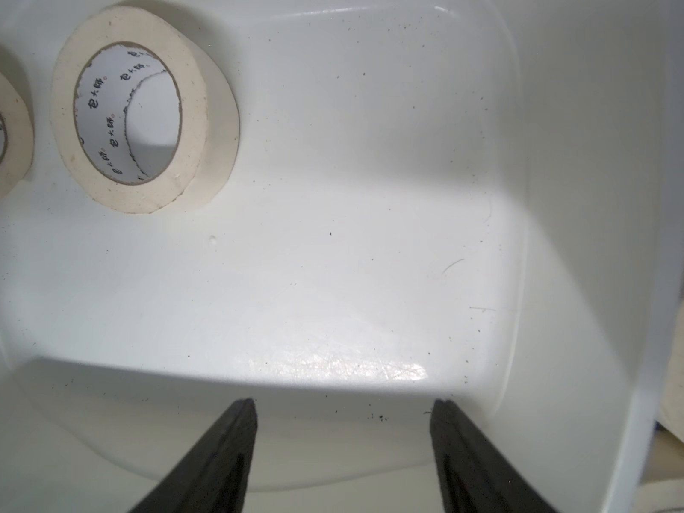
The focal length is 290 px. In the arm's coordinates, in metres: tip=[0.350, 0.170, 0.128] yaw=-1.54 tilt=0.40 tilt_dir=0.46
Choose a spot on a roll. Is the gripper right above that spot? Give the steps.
Roll: at (143, 104)
Going straight down, the gripper lands at: (377, 310)
Offset right in the image ≈ -0.183 m
Offset up in the image ≈ 0.144 m
Image right, in the arm's axes = (cos(yaw), sin(yaw)) = (cos(-1.54), sin(-1.54)) = (0.031, -1.000)
Image up, in the arm's axes = (-sin(yaw), cos(yaw)) = (1.000, 0.031)
Move = offset right × image right + offset up × image up = -0.183 × (0.031, -1.000) + 0.144 × (1.000, 0.031) = (0.138, 0.187) m
New position = tip + move = (0.350, 0.170) + (0.138, 0.187) = (0.488, 0.357) m
Distance to move = √(0.138² + 0.187²) = 0.232 m
Lined up (within 0.02 m)? 0.232 ≥ 0.02, so no
